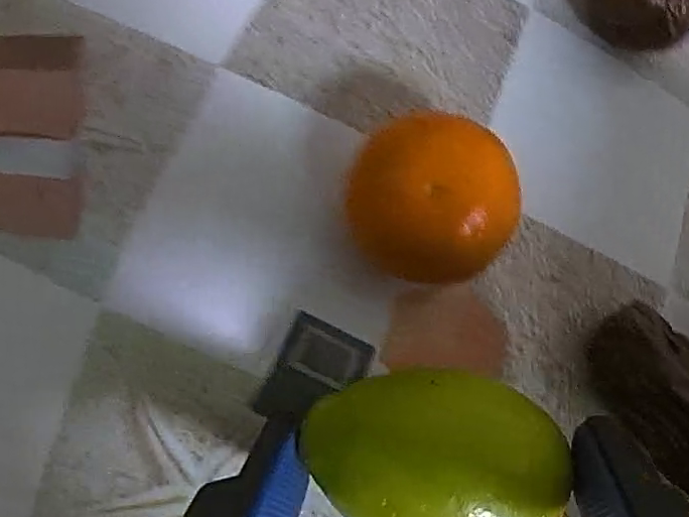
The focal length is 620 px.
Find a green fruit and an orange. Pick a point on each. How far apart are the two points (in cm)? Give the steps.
Green fruit: pixel (447, 467), depth: about 10.0 cm
Orange: pixel (430, 198), depth: about 11.7 cm
Offset in the image plane: about 4.6 cm
Depth offset = 11.7 - 10.0 = 1.7 cm
Total distance = sqrt(offset in the image plane^2 + depth offset^2) = sqrt(4.6^2 + 1.7^2) = 4.9 cm
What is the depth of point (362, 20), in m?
0.150
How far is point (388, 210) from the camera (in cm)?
11.8
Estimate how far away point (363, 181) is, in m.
0.120
